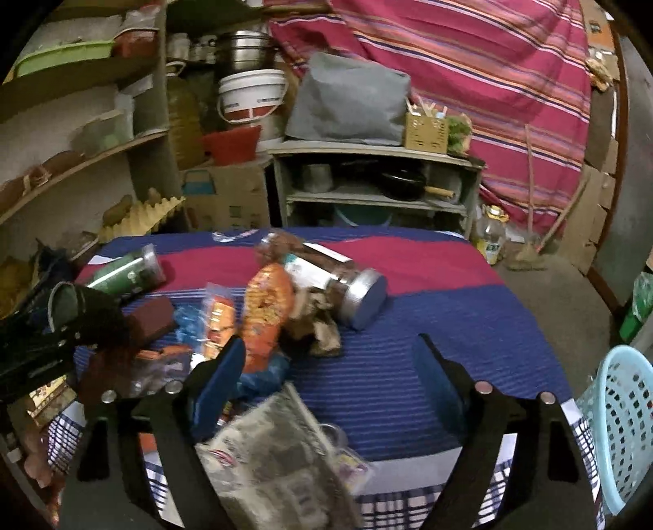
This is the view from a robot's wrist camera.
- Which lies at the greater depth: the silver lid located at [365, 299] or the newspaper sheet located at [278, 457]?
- I think the silver lid.
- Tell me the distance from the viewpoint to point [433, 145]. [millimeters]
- Estimated at 759mm.
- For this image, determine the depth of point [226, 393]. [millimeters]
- About 83mm.
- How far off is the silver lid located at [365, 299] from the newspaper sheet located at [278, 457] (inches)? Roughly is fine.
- Looks like 6in.
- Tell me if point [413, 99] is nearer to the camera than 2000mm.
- yes
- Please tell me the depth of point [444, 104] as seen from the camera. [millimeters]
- Roughly 922mm.
